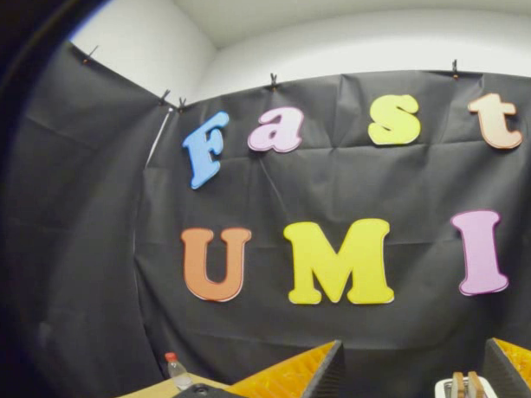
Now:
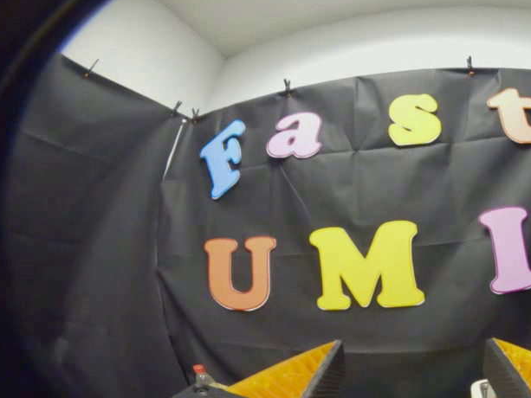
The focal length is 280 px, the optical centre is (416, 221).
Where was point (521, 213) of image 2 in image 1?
[493, 217]
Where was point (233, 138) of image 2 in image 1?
[216, 129]
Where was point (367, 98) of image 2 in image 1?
[350, 96]
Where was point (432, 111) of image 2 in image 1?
[413, 112]
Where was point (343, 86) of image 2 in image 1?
[328, 83]
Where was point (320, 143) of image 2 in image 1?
[301, 138]
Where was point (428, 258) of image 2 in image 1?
[399, 257]
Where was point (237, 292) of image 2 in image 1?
[211, 282]
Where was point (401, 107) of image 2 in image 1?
[382, 107]
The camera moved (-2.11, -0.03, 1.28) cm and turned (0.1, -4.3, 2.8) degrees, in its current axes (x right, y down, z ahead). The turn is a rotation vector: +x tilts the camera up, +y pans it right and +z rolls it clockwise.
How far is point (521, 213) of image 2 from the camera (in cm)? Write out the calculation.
Same point in image 1: (493, 217)
Lens distortion: too large to triangulate
Estimated depth ≈ 84.6 cm
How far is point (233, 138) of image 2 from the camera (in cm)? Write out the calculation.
Same point in image 1: (216, 129)
Lens distortion: too large to triangulate
Estimated depth ≈ 99.1 cm
